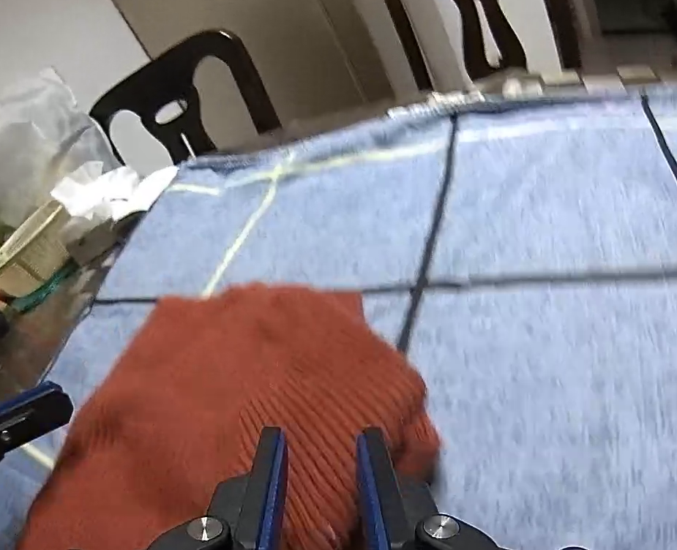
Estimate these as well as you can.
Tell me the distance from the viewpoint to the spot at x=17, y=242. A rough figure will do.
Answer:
approximately 63 centimeters
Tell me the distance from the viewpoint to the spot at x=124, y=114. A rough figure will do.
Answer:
approximately 85 centimeters
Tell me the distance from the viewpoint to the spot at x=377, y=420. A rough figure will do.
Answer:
approximately 15 centimeters
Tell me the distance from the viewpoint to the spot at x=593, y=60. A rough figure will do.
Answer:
approximately 222 centimeters
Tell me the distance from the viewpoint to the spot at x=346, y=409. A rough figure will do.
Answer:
approximately 16 centimeters
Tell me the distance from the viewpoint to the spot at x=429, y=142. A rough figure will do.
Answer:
approximately 35 centimeters
